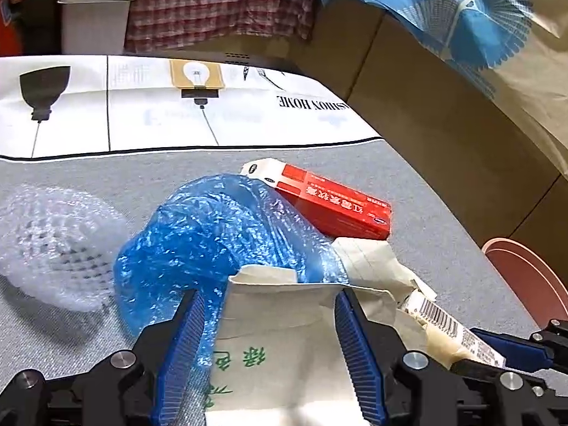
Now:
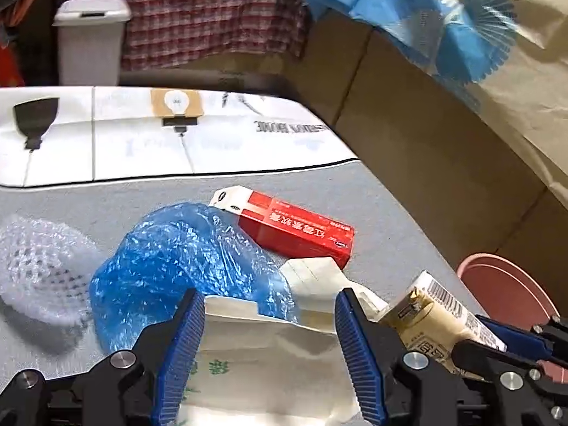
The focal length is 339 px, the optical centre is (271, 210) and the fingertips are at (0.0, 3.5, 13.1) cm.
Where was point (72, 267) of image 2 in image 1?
[93, 243]
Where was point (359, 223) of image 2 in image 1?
[393, 201]
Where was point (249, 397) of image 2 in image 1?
[290, 388]
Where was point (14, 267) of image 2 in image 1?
[26, 241]
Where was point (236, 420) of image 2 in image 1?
[275, 413]
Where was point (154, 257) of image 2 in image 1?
[191, 232]
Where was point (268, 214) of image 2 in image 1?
[304, 188]
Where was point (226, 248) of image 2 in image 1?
[275, 223]
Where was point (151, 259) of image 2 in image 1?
[188, 235]
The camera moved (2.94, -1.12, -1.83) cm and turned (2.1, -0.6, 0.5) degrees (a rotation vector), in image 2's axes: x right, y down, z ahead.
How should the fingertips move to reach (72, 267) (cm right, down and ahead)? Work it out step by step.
Same point in image 1: (93, 243)
Lens distortion: too large to triangulate
Estimated depth ≈ 16.8 cm
Right of the camera ≈ -11.4 cm
Down from the camera ≈ 3.3 cm
From the fingertips = (right, down, depth) - fingertips = (-11.4, 3.3, 16.8) - (0.0, 3.5, 13.1) = (-11.4, -0.2, 3.7) cm
Between the fingers? no
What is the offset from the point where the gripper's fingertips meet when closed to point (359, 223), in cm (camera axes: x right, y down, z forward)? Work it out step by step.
Same point in image 1: (393, 201)
Lens distortion: too large to triangulate
Estimated depth ≈ 32.3 cm
Right of the camera ≈ 8.6 cm
Down from the camera ≈ 1.3 cm
From the fingertips = (right, down, depth) - fingertips = (8.6, 1.3, 32.3) - (0.0, 3.5, 13.1) = (8.6, -2.2, 19.2) cm
Between the fingers? no
